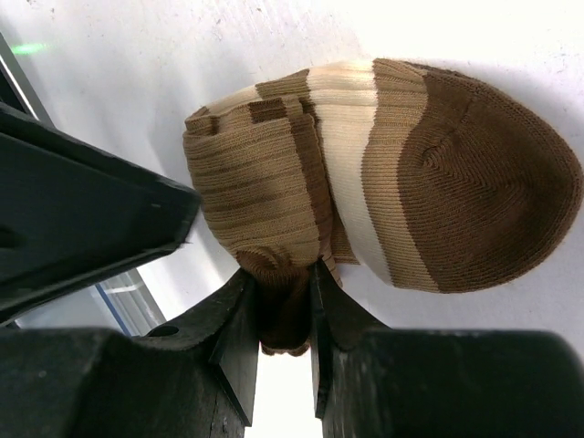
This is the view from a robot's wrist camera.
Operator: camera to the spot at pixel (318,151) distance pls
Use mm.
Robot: Maybe 119 millimetres.
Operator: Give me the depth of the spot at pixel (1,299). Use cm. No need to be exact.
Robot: I'd say 7 centimetres.
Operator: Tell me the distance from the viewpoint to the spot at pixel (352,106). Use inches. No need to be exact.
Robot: About 4 inches from the camera.
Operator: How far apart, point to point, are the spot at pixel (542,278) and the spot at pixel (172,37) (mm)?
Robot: ~173 millimetres
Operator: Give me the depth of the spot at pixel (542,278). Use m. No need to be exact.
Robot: I'd say 0.12 metres.
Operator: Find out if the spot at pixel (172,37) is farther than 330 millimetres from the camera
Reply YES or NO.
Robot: NO
